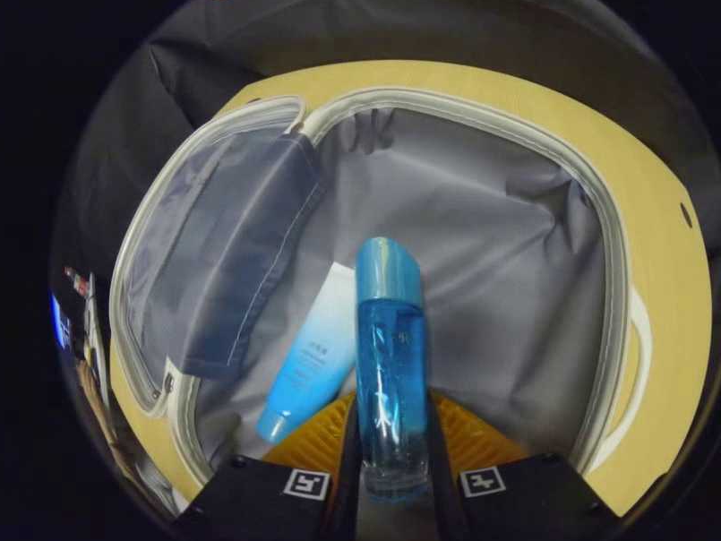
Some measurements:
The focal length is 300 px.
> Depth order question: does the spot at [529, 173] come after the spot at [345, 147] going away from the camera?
No
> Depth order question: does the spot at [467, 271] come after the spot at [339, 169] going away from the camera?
No
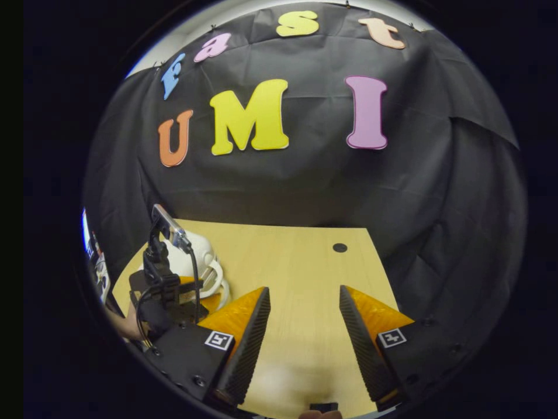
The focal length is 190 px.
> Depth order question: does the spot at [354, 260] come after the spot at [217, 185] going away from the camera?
No
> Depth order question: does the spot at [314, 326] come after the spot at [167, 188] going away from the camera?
No
